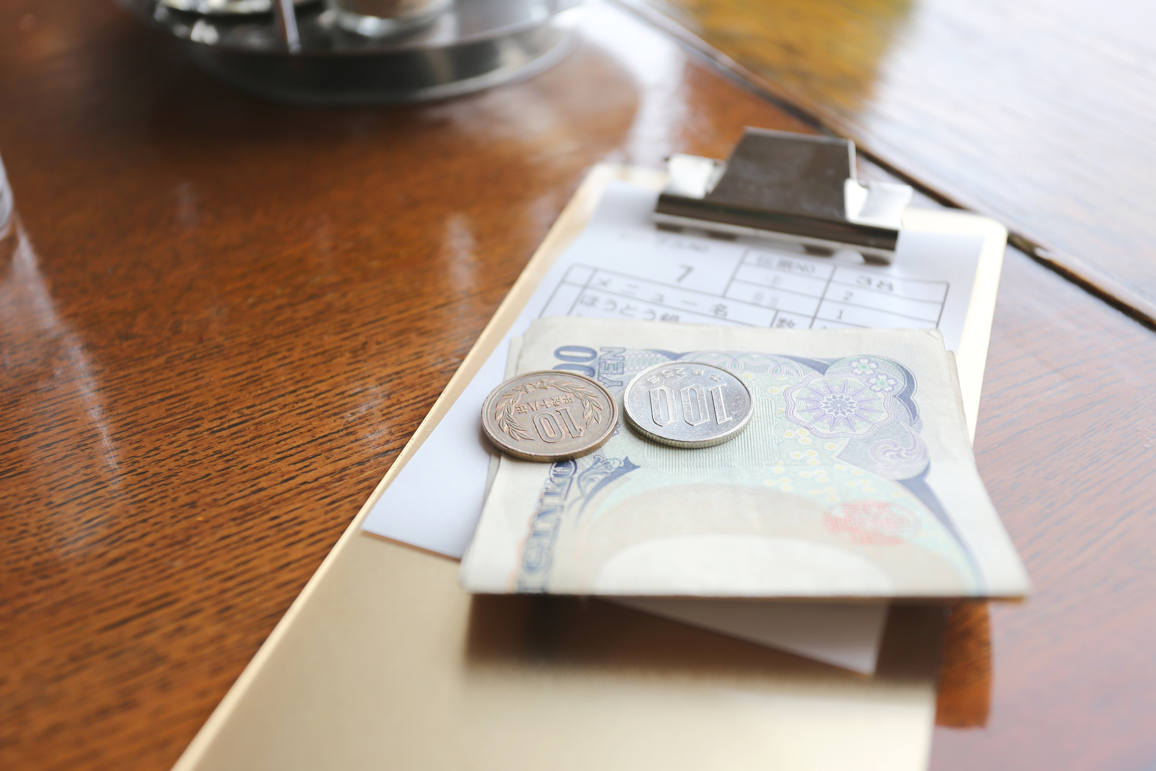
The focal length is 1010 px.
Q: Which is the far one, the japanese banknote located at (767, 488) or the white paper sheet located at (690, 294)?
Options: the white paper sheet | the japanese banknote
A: the white paper sheet
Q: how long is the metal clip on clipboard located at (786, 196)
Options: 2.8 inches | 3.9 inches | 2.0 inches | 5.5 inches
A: 2.0 inches
